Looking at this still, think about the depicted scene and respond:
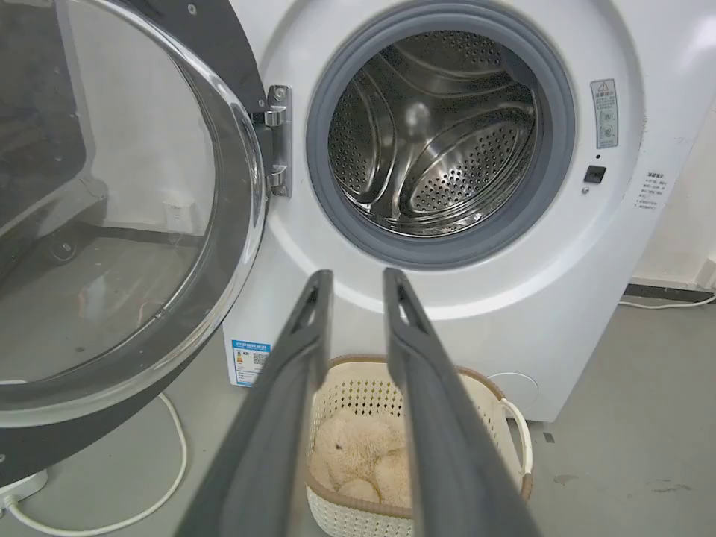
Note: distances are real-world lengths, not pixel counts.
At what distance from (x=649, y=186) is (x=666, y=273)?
0.872 metres

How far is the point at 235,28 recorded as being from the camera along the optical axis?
1.105 feet

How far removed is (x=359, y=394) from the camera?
62.1cm

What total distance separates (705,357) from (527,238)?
79.4 cm

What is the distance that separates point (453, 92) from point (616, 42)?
0.394 m

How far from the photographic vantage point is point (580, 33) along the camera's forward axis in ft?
1.232

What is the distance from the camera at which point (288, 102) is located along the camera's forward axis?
0.446m

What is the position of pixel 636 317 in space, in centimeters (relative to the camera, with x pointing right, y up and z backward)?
(80.3, -14.3, -101.8)

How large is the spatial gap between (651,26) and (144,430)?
2.961ft

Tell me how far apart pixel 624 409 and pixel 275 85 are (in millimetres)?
884

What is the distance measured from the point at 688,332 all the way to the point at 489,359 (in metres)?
0.801

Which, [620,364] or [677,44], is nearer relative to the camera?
[677,44]

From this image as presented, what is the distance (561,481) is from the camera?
1.964ft

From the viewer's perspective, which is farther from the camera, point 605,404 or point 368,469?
point 605,404

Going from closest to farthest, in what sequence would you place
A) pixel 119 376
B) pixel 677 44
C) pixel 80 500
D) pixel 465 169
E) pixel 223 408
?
pixel 119 376 → pixel 677 44 → pixel 80 500 → pixel 223 408 → pixel 465 169

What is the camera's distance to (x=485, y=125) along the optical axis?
76.2 centimetres

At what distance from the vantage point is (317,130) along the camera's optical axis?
0.461m

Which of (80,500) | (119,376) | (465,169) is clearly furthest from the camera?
(465,169)

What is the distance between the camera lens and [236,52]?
347mm

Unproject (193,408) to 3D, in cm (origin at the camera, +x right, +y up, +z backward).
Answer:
(-29.9, -25.5, -67.3)

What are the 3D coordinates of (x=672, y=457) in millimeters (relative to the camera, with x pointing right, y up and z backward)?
(581, -352, -641)

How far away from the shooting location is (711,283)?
1.029 meters

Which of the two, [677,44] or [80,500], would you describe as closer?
[677,44]
